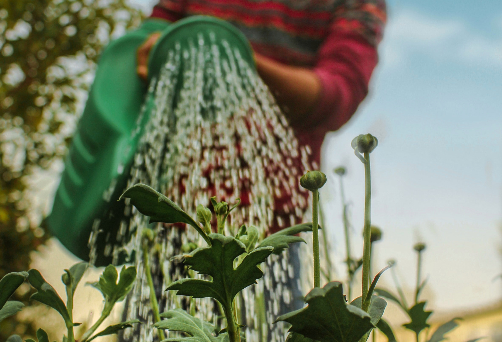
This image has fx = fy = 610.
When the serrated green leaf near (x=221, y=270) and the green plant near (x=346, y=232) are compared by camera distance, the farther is the green plant.
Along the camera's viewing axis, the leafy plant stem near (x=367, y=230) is 36.0 cm out.
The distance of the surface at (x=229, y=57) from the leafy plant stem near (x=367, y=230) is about 63.8 cm.
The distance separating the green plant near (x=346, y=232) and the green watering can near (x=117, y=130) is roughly 52.4 cm.
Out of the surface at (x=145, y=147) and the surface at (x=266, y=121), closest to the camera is the surface at (x=145, y=147).
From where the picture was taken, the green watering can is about 90.4 cm away.
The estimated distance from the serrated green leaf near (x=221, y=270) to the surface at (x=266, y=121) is 67.2 cm.
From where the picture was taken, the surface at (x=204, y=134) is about 95.3 cm away.
